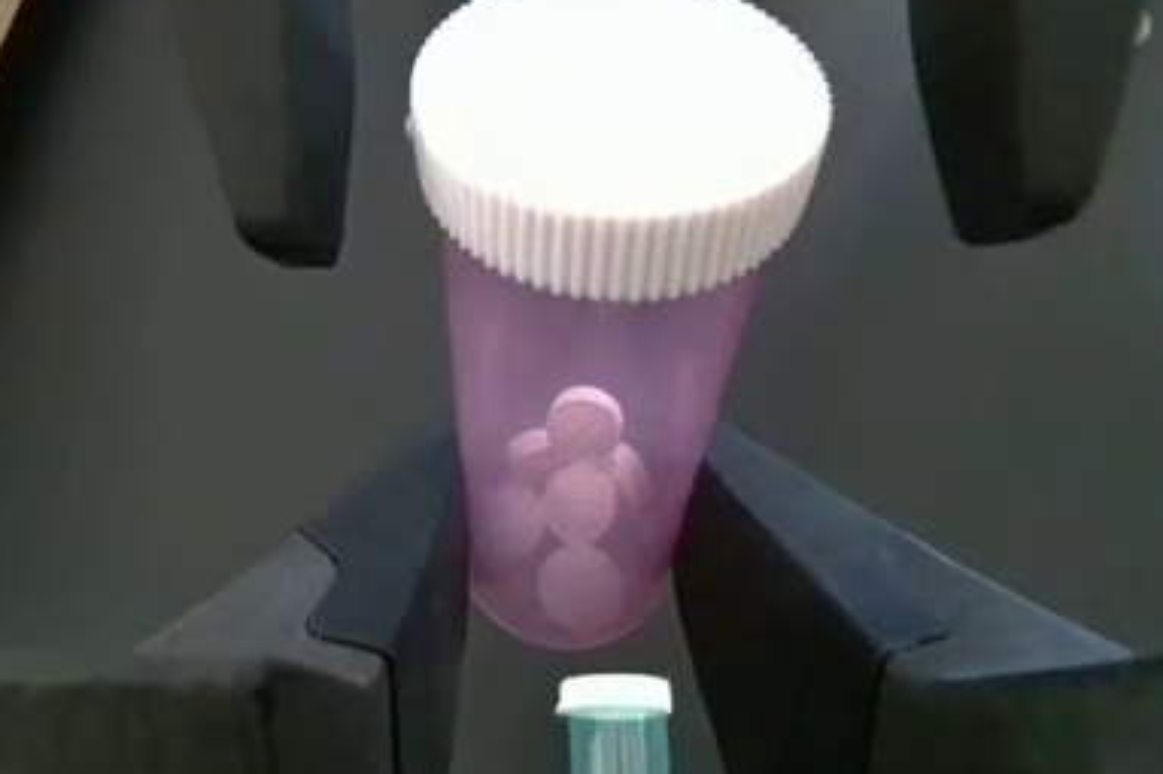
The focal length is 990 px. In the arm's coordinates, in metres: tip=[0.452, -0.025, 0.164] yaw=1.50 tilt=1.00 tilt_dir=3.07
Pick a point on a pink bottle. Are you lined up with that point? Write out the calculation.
Pink bottle: pixel (617, 125)
Going straight down, the gripper lands at: (571, 468)
Error right in the image ≈ -0.002 m
Error up in the image ≈ -0.004 m
Image right, in the arm's axes = (cos(yaw), sin(yaw)) = (cos(1.50), sin(1.50)) = (0.071, 0.997)
Image up, in the arm's axes = (-sin(yaw), cos(yaw)) = (-0.997, 0.071)
Move = error right × image right + error up × image up = -0.002 × (0.071, 0.997) + (-0.004) × (-0.997, 0.071) = (0.004, -0.002) m
Target = tip + move = (0.452, -0.025) + (0.004, -0.002) = (0.456, -0.027) m
Length of the move = √(0.004² + (-0.002)²) = 0.004 m
Lined up (within 0.02 m)? 0.004 < 0.02, so yes
